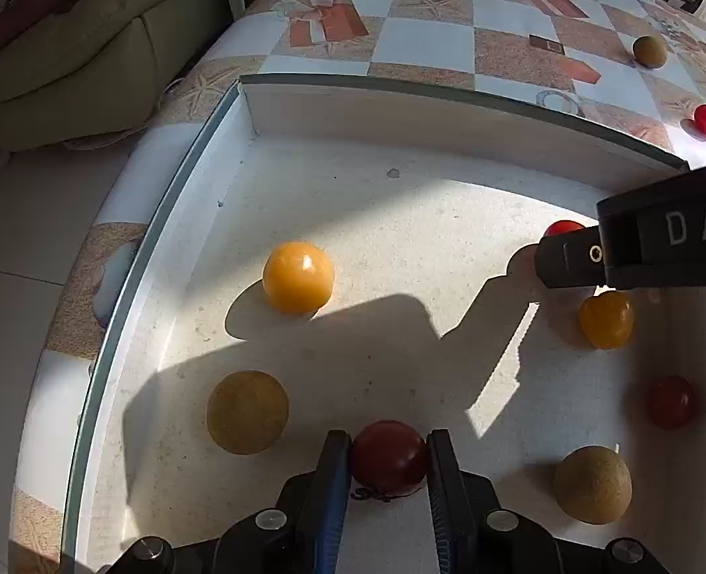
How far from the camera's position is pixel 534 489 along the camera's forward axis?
114 mm

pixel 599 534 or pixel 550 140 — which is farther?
pixel 550 140

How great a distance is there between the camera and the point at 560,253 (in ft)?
0.418

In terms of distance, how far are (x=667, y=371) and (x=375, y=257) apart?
0.419 ft

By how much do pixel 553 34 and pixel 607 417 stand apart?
27.3cm

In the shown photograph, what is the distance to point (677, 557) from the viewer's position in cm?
8.6

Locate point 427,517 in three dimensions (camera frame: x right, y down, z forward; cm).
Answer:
(2.3, 7.2, 11.3)

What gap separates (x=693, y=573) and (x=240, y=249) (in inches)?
8.31

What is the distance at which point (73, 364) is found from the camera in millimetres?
146

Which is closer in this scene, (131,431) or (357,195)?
(131,431)

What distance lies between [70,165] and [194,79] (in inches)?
47.05

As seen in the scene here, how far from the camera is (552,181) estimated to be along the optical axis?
17.0 cm

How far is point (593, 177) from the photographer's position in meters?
0.165

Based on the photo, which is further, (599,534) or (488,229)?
(488,229)

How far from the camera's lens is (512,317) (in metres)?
0.141

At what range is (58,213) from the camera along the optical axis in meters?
0.971

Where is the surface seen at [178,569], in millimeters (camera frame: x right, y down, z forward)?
(-37, 55, 63)
